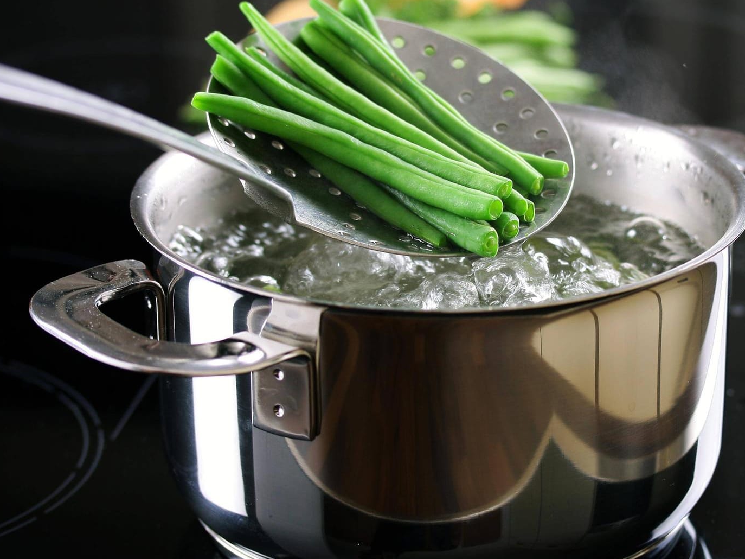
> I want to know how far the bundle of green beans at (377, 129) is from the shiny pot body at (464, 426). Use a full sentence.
Measured in 3D, the distance from the bundle of green beans at (377, 129) to the shiny pot body at (464, 426) is 12.0 cm.
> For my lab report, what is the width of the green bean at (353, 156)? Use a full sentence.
From the image, the width of the green bean at (353, 156) is estimated at 0.9 cm.
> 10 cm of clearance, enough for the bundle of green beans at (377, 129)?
yes
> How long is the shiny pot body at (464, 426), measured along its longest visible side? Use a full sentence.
The longest measurement of the shiny pot body at (464, 426) is around 15.8 cm.
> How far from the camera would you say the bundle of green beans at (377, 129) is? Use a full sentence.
Measured from the camera, the bundle of green beans at (377, 129) is 55.4 cm away.
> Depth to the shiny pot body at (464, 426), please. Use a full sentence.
The shiny pot body at (464, 426) is at a depth of 47.7 cm.
